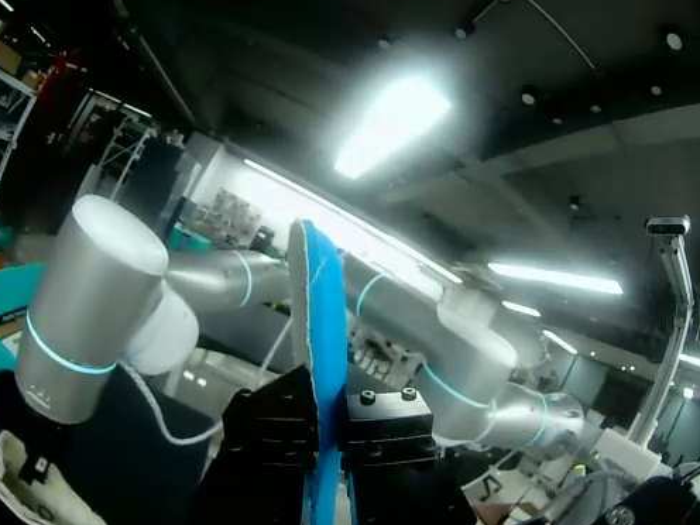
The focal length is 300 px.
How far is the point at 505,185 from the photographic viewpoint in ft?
10.156

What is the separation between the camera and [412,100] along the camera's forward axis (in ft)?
6.586

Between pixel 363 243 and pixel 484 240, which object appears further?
pixel 363 243

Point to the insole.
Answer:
[308, 333]

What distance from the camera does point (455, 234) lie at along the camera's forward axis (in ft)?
18.575

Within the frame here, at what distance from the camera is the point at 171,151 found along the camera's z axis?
1539mm

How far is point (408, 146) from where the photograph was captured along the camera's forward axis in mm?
3730

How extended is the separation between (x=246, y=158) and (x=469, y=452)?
6.258 metres

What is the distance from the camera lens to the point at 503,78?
1876 millimetres

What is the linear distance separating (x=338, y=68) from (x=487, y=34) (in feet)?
5.395

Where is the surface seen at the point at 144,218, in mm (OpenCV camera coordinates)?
(-1262, -273, 1513)

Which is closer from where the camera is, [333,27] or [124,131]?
[333,27]

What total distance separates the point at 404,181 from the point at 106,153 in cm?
461.1

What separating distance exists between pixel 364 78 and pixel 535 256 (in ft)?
13.531

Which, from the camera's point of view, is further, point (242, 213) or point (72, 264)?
point (242, 213)

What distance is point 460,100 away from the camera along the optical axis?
94.57 inches

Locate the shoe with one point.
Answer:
(14, 487)

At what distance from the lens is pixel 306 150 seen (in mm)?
5227

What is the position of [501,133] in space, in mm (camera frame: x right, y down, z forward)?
(1543, -1274, 2514)
